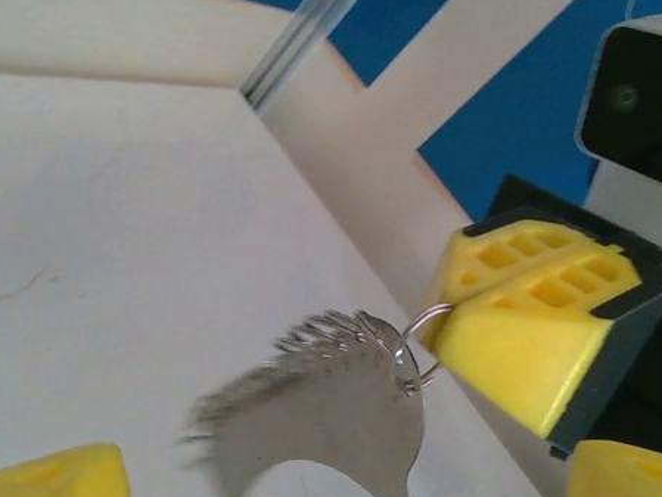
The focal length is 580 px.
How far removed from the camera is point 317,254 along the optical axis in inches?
27.94

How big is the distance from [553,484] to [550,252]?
0.718 metres

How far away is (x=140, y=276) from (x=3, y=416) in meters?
0.170

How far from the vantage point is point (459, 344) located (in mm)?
136

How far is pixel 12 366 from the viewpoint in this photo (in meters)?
0.391

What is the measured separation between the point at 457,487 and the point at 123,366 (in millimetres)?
378

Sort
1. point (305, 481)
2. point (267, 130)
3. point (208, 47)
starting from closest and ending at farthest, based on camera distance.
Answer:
1. point (305, 481)
2. point (208, 47)
3. point (267, 130)

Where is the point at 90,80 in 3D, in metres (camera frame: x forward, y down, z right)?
(0.632, -0.183, -0.261)

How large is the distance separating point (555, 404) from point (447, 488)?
0.514 meters

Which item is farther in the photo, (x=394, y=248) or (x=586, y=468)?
(x=394, y=248)

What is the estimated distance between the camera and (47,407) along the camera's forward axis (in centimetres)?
38.9

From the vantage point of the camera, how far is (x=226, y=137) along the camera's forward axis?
74.0 cm

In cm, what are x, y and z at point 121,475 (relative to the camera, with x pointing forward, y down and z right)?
(9.4, 3.7, -3.4)

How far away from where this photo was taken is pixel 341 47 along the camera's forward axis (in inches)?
32.02

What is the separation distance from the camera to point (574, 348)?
0.135 meters

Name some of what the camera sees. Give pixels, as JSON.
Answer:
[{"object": "pale silvery oval metal keyring", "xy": [325, 404]}]

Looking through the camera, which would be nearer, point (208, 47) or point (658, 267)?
point (658, 267)

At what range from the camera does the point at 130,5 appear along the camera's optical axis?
23.67 inches
